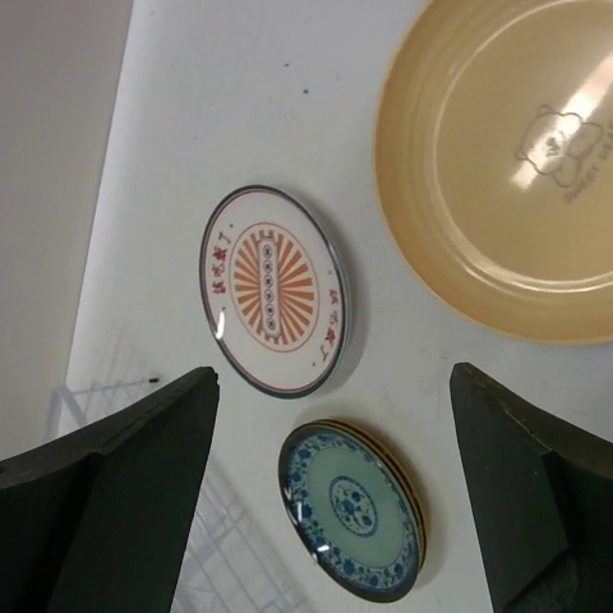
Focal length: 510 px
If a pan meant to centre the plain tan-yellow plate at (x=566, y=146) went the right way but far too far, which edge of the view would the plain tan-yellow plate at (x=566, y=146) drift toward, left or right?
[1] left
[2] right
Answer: [1] left
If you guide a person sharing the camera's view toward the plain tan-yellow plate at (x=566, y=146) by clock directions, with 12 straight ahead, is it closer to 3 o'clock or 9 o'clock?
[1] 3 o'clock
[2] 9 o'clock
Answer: [1] 3 o'clock
